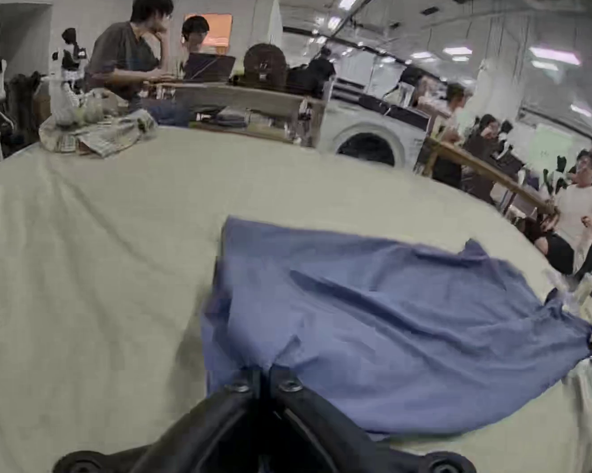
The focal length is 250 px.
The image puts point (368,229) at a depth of 449 mm.
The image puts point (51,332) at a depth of 142 mm.
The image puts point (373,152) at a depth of 1352 mm.
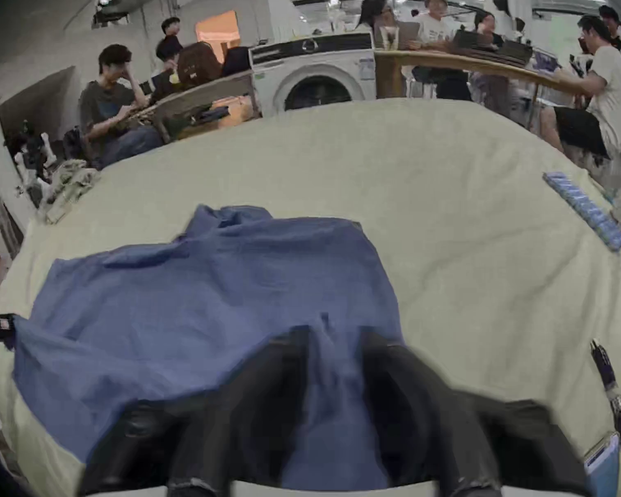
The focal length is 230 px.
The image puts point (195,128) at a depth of 1477 mm.
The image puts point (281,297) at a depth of 166 mm.
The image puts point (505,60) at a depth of 616 mm.
